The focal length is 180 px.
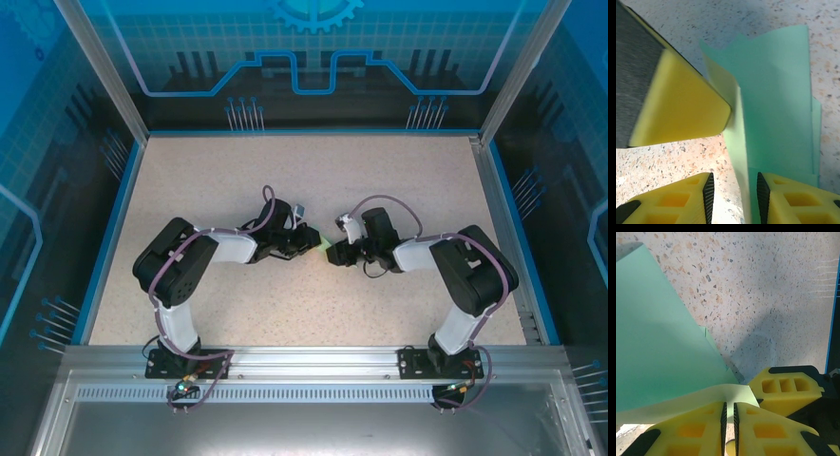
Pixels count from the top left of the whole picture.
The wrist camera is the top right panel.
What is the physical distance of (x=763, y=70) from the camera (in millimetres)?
131

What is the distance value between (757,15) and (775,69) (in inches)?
2.24

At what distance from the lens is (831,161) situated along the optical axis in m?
0.092

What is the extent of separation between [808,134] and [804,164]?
0.017 meters

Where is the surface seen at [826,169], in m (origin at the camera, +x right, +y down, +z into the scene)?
(0.051, 0.030, 0.092)

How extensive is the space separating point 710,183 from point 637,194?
11.6 centimetres

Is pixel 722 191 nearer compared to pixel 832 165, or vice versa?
pixel 832 165

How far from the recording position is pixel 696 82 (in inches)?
2.69

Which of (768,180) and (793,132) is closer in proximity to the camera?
(768,180)

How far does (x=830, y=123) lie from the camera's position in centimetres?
9.8

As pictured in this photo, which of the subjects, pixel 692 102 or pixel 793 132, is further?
pixel 793 132

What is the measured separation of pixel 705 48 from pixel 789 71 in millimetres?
88

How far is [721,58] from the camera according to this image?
158 millimetres

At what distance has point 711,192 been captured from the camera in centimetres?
8.8

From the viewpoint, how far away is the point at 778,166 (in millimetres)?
105

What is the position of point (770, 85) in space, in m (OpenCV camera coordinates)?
(0.029, -0.018, 0.125)

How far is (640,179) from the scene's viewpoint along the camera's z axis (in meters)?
0.167
